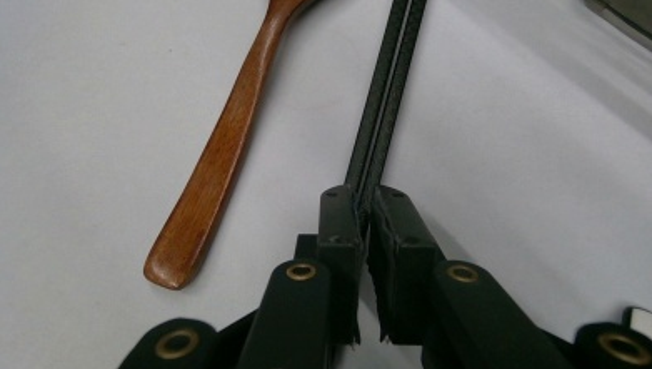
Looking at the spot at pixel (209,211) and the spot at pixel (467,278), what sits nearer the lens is the spot at pixel (467,278).
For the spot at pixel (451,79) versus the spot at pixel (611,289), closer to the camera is the spot at pixel (611,289).
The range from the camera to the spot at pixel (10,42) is 16.0 cm.
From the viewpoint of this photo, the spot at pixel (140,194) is 12.9 cm away.
